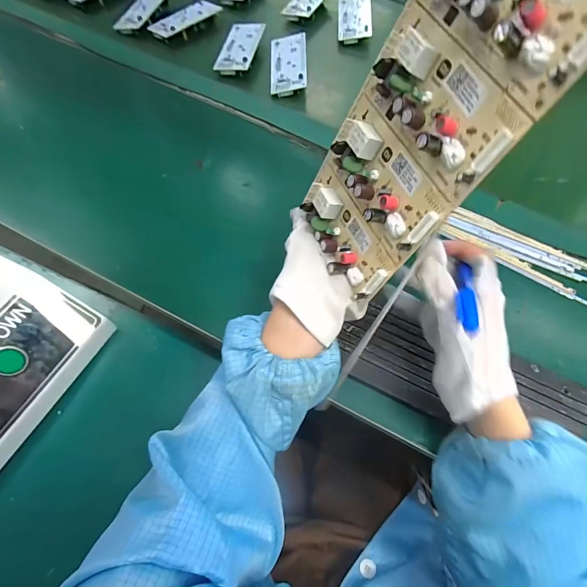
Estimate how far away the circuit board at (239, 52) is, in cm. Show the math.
Opposite edges: (252, 22), (227, 75)
Physical span ~ 9.1 cm
Apparent span = sqrt((252 - 227)**2 + (75 - 22)**2) = 59 px
Focal length ~ 350 px
Depth = focal length * physical span / apparent span = 350 * 9.1 / 59 = 54.0 cm
